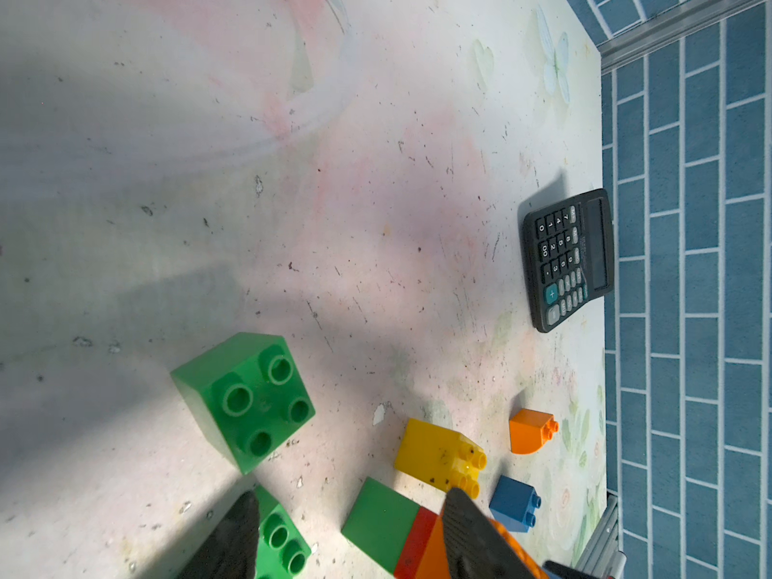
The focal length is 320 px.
Where is the black calculator at (x=566, y=230) relative to the green square brick at (x=379, y=521) in the image, left or right?

right

in terms of distance from the camera, is the green square brick at (x=379, y=521) farther or closer than the black calculator at (x=566, y=230)?

closer

In the photo, which way is away from the green square brick at (x=379, y=521) for the gripper, vertically speaking?

up

In image coordinates, must the green square brick at (x=379, y=521) move up or down to reach the black calculator at (x=566, y=230)?

up

